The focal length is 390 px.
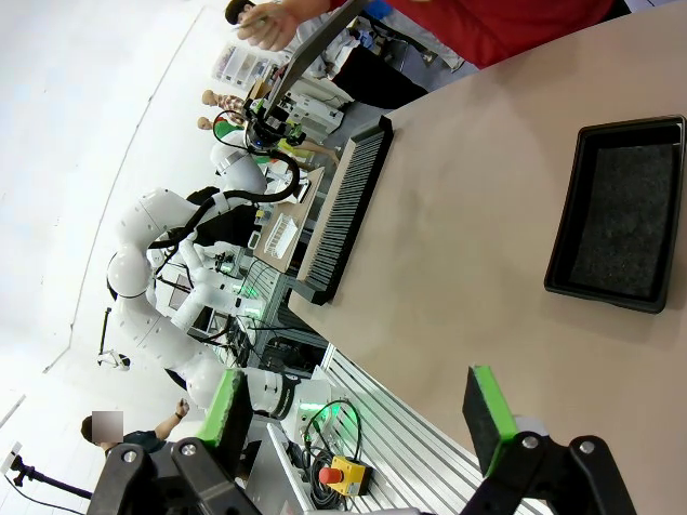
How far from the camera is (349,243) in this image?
900mm

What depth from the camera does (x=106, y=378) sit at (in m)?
4.185

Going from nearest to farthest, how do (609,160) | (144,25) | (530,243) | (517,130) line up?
1. (609,160)
2. (530,243)
3. (517,130)
4. (144,25)

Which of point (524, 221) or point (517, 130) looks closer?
point (524, 221)

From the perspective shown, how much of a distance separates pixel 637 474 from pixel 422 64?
3.525 meters

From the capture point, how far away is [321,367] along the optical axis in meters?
1.169

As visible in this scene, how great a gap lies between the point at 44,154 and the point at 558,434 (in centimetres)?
548.5

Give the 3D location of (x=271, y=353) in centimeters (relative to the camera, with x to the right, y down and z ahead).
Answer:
(-44.3, 58.4, 230.1)

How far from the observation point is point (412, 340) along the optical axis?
0.577 metres

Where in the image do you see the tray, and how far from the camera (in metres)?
(619,214), 0.313 metres

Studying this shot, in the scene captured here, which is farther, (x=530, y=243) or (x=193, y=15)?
(x=193, y=15)

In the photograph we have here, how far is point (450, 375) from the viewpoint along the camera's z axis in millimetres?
473

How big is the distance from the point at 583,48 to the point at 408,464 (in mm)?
778

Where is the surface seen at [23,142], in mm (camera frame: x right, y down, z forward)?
(-4077, -1494, 3593)

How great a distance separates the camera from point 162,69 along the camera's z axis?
4286 millimetres

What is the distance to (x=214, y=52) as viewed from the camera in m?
4.501

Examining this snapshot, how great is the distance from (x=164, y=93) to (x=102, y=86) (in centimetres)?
87.7

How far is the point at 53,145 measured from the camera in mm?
3813
